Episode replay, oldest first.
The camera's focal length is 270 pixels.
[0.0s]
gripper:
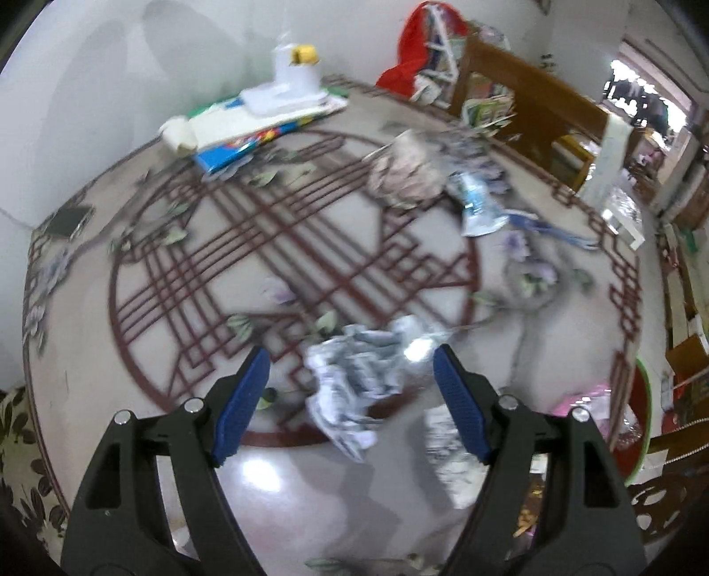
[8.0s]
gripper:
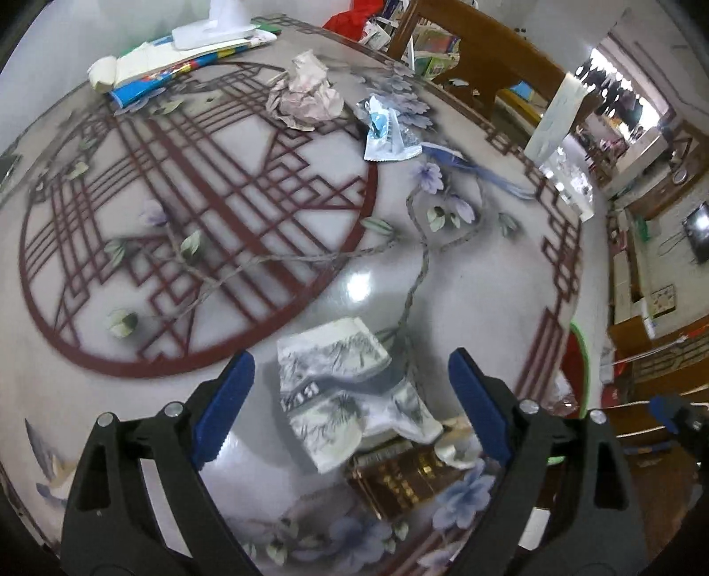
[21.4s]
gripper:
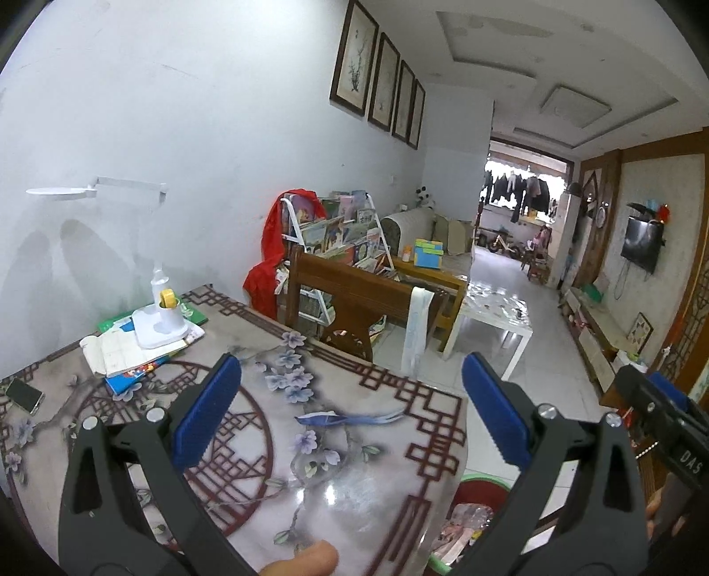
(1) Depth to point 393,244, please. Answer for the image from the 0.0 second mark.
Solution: 26.9 centimeters
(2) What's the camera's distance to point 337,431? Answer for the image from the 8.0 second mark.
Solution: 13.2 centimeters
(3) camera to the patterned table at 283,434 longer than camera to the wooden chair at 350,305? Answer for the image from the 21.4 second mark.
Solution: Nope
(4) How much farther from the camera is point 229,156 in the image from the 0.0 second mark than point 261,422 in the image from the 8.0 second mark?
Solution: 18.7 centimeters
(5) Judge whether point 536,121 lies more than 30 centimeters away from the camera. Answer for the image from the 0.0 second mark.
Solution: Yep
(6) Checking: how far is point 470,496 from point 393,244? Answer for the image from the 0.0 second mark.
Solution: 23.2 centimeters
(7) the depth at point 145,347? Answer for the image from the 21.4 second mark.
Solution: 48.6 centimeters
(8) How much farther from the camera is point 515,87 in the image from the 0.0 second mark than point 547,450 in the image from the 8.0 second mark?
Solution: 33.2 centimeters
